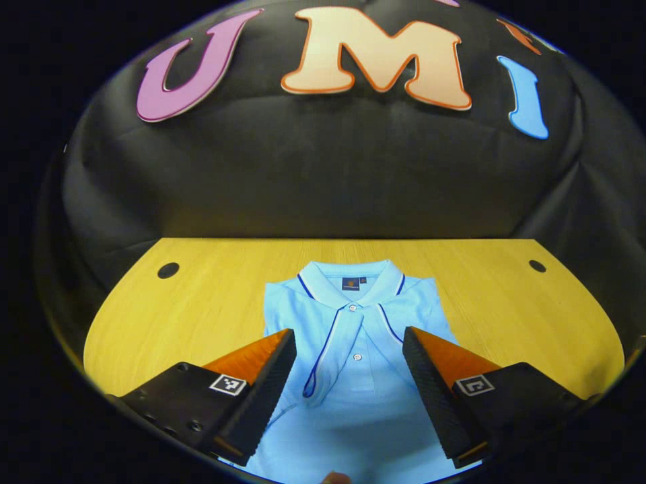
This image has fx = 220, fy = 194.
[request] Depth estimate for the spot at (303, 126), please.
[reply] Approx. 30.1 centimeters.
[request] The spot at (209, 257) further away than the spot at (464, 145)?
[reply] Yes.
[request] How far away from the viewer does the spot at (370, 195) sit?
[reply] Approx. 37.8 centimeters.
[request] I'd like the distance from the camera to the spot at (499, 326).
[reply] Approx. 20.7 centimeters.
